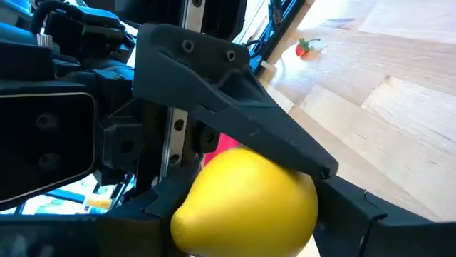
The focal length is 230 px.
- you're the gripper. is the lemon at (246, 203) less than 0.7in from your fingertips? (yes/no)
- No.
